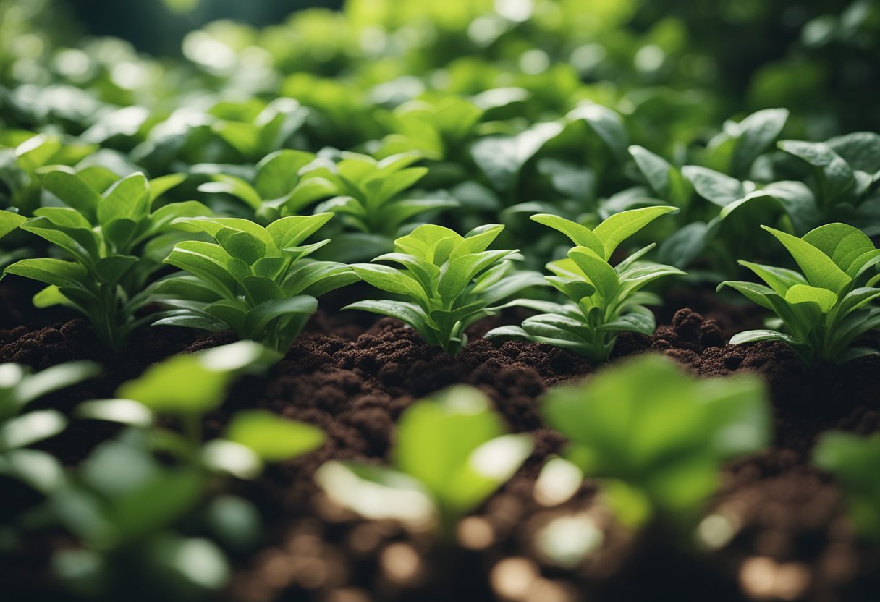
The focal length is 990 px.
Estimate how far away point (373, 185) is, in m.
0.63
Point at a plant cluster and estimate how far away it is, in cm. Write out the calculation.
Position in the image: (248, 278)
Opposite edges: (153, 287), (350, 269)
Size in the image = sqrt((350 - 153)**2 + (287 - 269)**2) = 198 px
Actual size ~ 10.6 cm
Depth = focal length * actual size / size in the image = 990 * 10.6 / 198 = 53.0 cm
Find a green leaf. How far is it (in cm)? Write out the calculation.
Position in the image: (194, 379)
Opposite edges: (119, 397), (273, 353)
Size in the image = sqrt((273 - 119)**2 + (397 - 353)**2) = 160 px
Actual size ~ 6.3 cm
Depth = focal length * actual size / size in the image = 990 * 6.3 / 160 = 39.0 cm
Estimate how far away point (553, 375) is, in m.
0.53
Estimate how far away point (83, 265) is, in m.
0.56
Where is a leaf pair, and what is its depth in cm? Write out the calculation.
Position in the image: (659, 434)
Opposite edges: (550, 425), (770, 432)
Size in the image = sqrt((770 - 550)**2 + (432 - 425)**2) = 220 px
Actual size ~ 8.2 cm
Depth = focal length * actual size / size in the image = 990 * 8.2 / 220 = 36.9 cm
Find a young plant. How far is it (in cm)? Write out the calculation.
Position in the image: (199, 399)
Opposite edges: (79, 406), (322, 438)
Size in the image = sqrt((322 - 79)**2 + (438 - 406)**2) = 245 px
Actual size ~ 9.8 cm
Depth = focal length * actual size / size in the image = 990 * 9.8 / 245 = 39.6 cm
